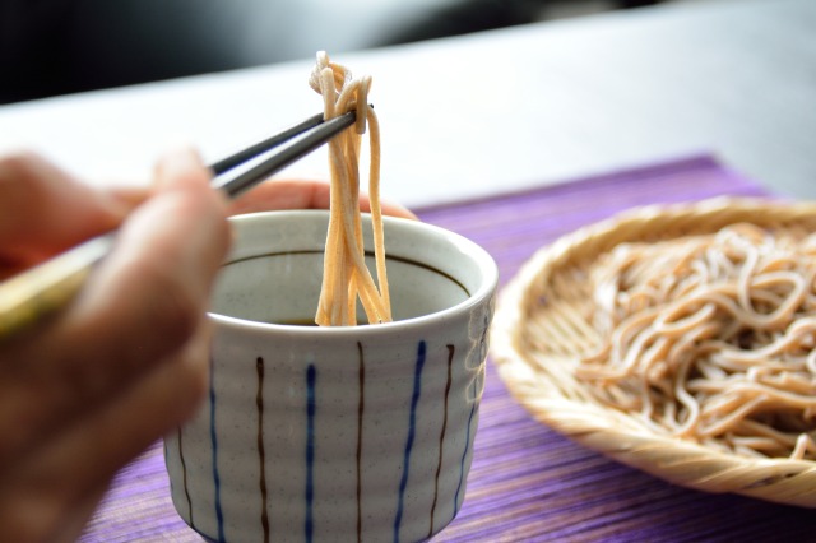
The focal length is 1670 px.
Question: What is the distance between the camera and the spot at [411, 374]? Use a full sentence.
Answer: The z-distance from the camera to the spot at [411, 374] is 43.3 centimeters.

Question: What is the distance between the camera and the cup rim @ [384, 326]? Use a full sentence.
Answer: The z-distance from the camera to the cup rim @ [384, 326] is 42.5 centimeters.

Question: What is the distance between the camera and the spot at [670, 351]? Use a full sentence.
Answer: The z-distance from the camera to the spot at [670, 351] is 63.0 centimeters.

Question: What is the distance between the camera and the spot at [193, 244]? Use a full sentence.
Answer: The z-distance from the camera to the spot at [193, 244] is 34.9 centimeters.

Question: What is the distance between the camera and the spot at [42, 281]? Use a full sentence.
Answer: The z-distance from the camera to the spot at [42, 281] is 33.4 centimeters.

